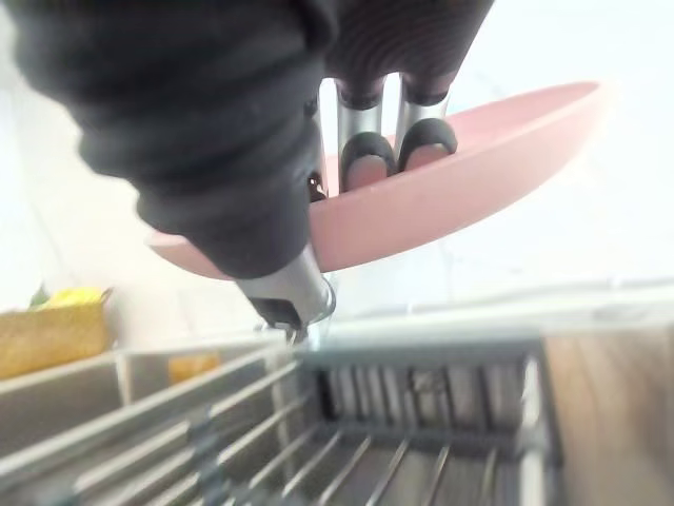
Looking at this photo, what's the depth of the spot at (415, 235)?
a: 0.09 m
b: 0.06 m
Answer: a: 0.09 m
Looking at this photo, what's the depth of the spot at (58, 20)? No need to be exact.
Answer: 0.04 m
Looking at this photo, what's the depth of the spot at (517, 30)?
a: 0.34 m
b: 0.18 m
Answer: a: 0.34 m
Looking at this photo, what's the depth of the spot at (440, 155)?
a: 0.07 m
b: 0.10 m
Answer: b: 0.10 m
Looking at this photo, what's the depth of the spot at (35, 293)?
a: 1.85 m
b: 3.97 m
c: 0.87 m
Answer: c: 0.87 m
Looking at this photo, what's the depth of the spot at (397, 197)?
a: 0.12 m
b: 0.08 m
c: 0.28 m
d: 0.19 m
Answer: b: 0.08 m
